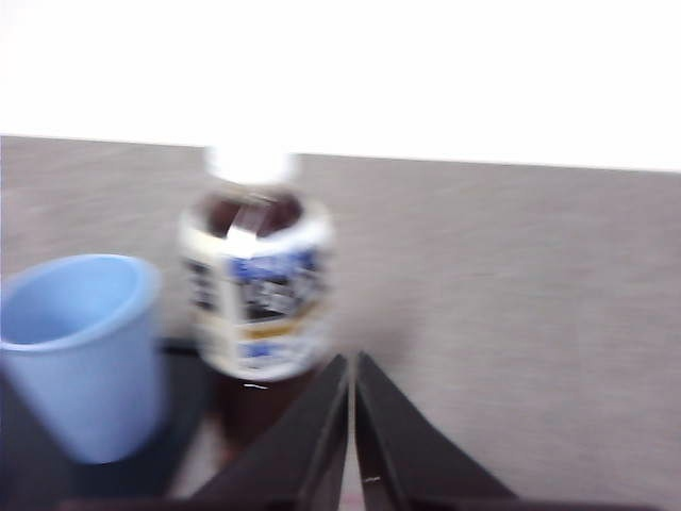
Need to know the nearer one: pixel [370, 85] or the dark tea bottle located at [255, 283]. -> the dark tea bottle located at [255, 283]
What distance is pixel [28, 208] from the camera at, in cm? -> 57 cm
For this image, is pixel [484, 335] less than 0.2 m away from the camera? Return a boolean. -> false
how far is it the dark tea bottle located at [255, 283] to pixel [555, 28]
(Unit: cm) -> 57 cm
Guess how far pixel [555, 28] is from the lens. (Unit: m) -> 0.59 m
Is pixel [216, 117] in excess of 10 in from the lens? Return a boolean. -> true
